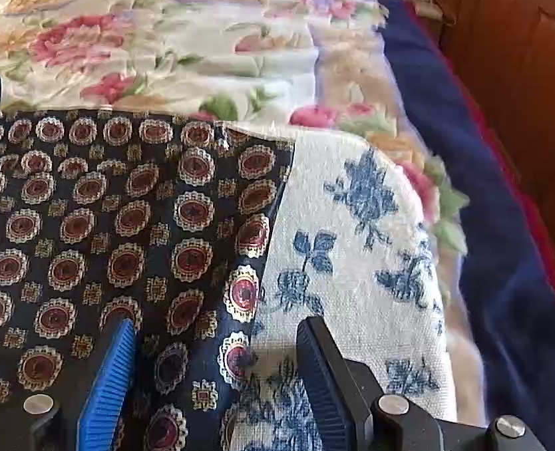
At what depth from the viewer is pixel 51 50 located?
2.524 ft

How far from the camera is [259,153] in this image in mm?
167

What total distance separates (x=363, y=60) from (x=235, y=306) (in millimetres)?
796

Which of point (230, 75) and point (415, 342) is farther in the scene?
point (230, 75)

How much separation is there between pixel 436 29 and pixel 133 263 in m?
1.920

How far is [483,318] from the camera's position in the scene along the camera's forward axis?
444mm

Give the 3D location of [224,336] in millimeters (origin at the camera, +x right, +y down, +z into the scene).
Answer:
(-15, 33, 120)

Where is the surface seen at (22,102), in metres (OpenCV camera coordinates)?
(-0.451, -0.227, 0.619)

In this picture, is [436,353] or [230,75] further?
[230,75]

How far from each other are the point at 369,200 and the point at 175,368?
0.114 meters

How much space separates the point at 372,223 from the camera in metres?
0.178

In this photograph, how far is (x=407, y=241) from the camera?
0.571ft

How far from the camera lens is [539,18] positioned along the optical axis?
3.252ft

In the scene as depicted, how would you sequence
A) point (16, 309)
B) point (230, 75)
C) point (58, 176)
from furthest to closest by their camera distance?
point (230, 75) → point (58, 176) → point (16, 309)

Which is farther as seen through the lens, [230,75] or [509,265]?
[230,75]

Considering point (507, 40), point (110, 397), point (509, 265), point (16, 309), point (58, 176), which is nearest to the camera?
point (110, 397)

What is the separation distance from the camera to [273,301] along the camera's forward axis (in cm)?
14.7

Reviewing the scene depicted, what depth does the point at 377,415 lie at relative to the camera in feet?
0.258

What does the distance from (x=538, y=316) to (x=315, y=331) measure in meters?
0.472

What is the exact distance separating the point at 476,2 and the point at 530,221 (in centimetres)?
122.2

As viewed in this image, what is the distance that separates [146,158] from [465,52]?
1.695 metres

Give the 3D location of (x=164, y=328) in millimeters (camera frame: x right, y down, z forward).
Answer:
(-36, 33, 126)

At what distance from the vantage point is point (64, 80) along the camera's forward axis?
0.679 meters
